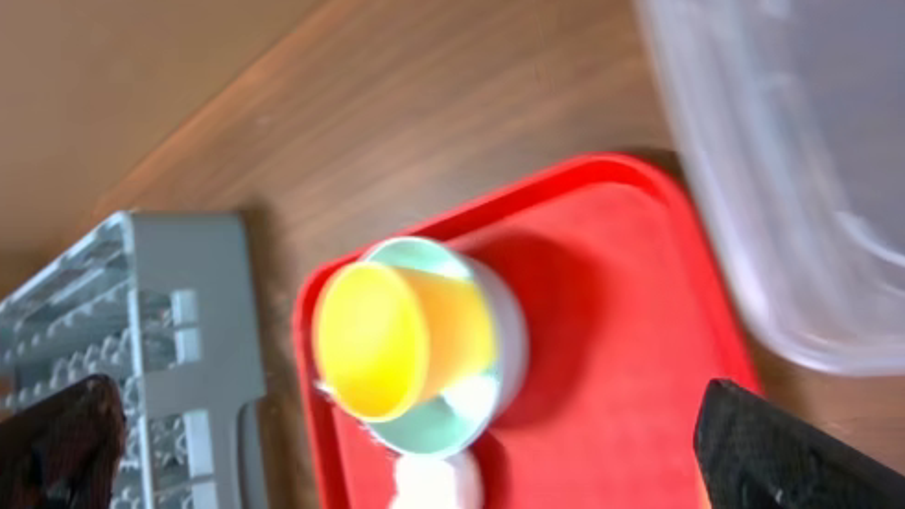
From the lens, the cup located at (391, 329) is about 0.32 m away.
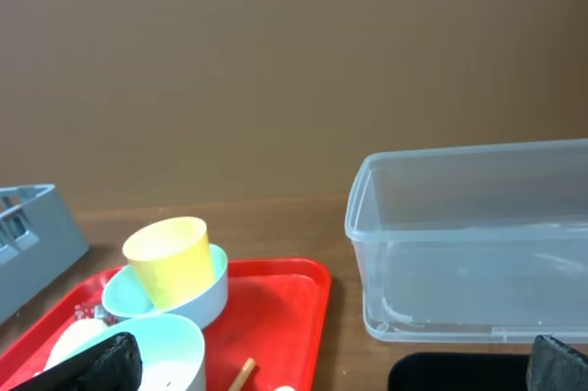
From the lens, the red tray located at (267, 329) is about 0.37 m away.
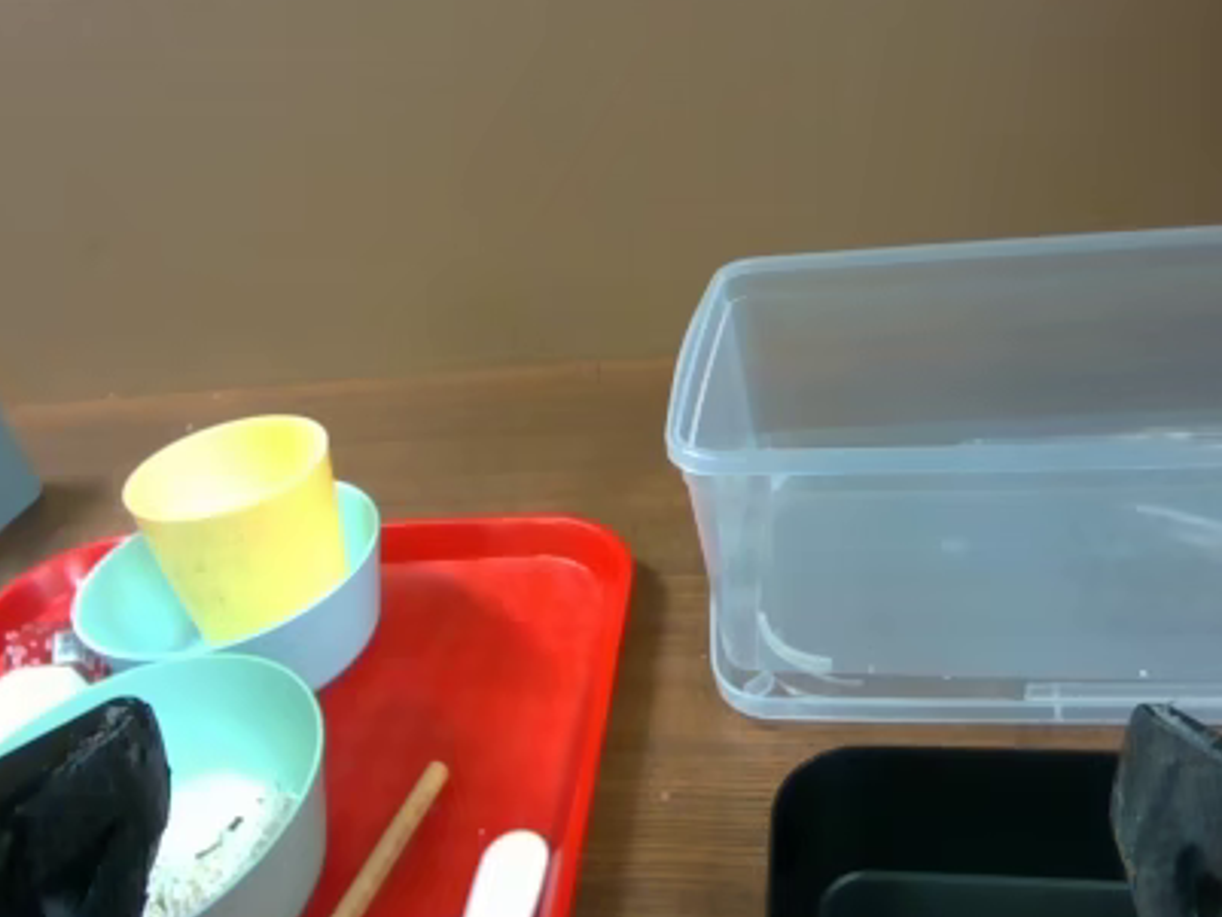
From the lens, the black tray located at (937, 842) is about 0.27 m away.
